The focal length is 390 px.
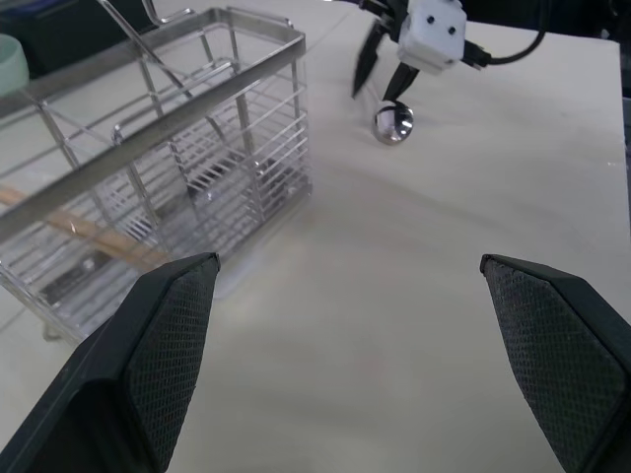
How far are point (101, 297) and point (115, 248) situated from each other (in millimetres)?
39

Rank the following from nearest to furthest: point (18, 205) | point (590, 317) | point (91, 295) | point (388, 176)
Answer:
1. point (590, 317)
2. point (18, 205)
3. point (91, 295)
4. point (388, 176)

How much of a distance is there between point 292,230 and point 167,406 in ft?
0.804

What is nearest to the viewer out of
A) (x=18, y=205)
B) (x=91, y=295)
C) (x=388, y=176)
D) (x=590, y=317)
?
(x=590, y=317)

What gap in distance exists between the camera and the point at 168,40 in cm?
24.6

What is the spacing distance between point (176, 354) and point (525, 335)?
7.1cm

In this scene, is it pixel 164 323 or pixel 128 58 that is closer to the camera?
pixel 164 323

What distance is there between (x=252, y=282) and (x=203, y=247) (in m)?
0.042

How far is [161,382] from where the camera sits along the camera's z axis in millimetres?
66

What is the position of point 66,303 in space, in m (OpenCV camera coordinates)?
(-0.141, 0.038, 0.220)

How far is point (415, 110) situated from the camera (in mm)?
410

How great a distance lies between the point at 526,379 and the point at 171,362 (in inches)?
2.87

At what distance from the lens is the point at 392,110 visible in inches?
15.06

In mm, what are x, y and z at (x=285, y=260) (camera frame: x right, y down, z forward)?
(-22, 17, 291)

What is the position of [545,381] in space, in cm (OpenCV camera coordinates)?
(4.5, 2.8, 7.5)

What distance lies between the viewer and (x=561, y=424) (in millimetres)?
70

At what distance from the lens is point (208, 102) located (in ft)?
0.634

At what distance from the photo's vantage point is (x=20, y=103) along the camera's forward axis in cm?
20.1

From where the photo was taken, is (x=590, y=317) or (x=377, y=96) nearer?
(x=590, y=317)

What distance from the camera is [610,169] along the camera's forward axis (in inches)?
13.64

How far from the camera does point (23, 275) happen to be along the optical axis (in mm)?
185

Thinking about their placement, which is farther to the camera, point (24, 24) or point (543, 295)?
point (24, 24)
